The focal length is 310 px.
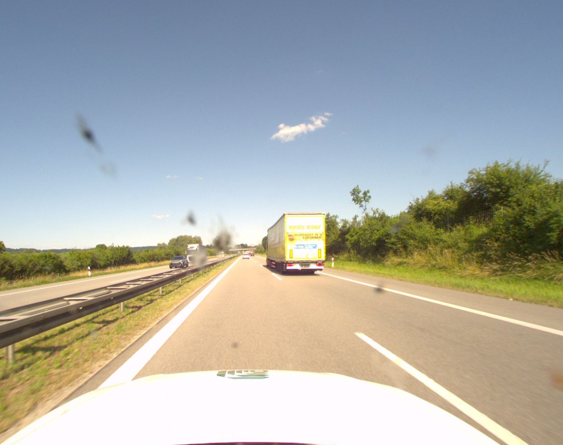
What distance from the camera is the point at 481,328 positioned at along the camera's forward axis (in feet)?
21.2

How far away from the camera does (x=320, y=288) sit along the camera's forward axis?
1326 cm

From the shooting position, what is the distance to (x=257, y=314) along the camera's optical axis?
300 inches

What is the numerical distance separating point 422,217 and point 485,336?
83.5ft

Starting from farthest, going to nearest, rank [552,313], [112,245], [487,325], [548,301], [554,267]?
[112,245], [554,267], [548,301], [552,313], [487,325]

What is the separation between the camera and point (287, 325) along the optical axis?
254 inches

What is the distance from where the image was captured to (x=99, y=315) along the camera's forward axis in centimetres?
719

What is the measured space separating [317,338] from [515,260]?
14.2m

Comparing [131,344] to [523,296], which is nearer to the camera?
[131,344]

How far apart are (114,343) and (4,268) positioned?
116 feet

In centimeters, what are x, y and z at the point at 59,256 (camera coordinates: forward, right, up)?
(3788, -2952, -434)

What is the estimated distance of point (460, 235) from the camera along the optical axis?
67.5ft

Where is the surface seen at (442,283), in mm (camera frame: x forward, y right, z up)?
(15000, 7011, -2757)

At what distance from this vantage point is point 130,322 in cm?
629

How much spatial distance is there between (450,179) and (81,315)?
95.5 ft

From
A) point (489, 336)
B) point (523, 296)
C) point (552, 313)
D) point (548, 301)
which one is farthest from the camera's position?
point (523, 296)

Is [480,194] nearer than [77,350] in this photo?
No

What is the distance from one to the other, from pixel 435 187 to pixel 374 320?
85.5 ft

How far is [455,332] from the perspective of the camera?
6089mm

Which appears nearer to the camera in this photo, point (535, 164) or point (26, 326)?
point (26, 326)

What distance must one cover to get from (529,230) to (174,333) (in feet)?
55.3

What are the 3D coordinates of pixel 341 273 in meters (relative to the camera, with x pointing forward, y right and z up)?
(22.96, 4.06, -3.64)

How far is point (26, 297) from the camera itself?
1293cm
